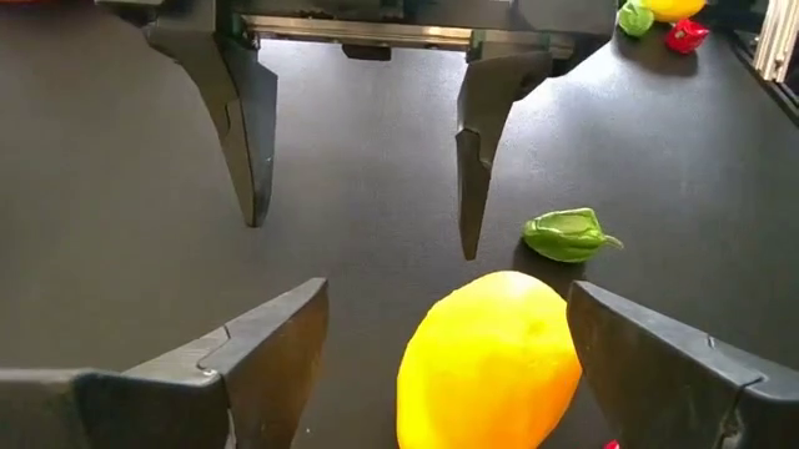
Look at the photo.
Prompt: If the camera pans right, will the small red pepper at pixel [687, 36] drift toward the middle of the frame?
[A] yes
[B] no
Response: [A]

Prompt: Reading the scene left to right like a line of text, which comes first, the yellow lemon at pixel [490, 368] or the small red pepper at pixel [687, 36]?
[A] the small red pepper
[B] the yellow lemon
Response: [B]

Prompt: Suppose a lens blur is added that grows stronger with distance from the camera. Which of the yellow lemon at pixel [490, 368] or the small red pepper at pixel [687, 36] would be less blurred?
[A] the small red pepper
[B] the yellow lemon
Response: [B]

Prompt: If a fog effect that thickens with distance were added to this image, which of the small red pepper at pixel [687, 36] or the yellow lemon at pixel [490, 368] would stay more clearly visible?
[A] the small red pepper
[B] the yellow lemon
Response: [B]

